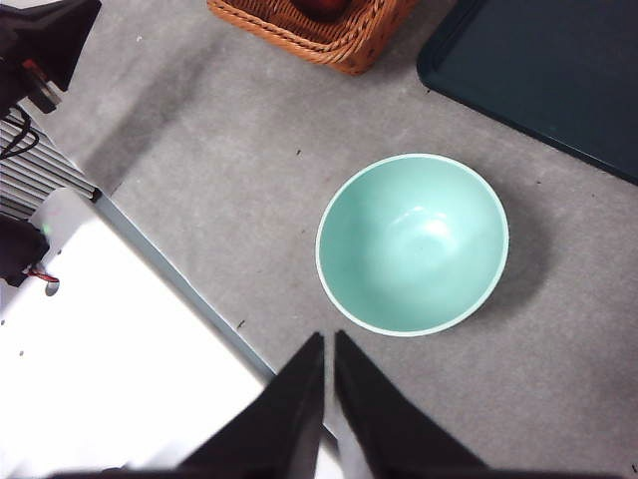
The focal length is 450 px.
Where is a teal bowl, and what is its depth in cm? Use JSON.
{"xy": [411, 243], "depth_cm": 33.4}
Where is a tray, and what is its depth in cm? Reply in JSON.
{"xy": [549, 71], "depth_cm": 33.5}
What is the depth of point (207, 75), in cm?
48.0
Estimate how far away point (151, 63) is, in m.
0.52
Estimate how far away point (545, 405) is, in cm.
27.1
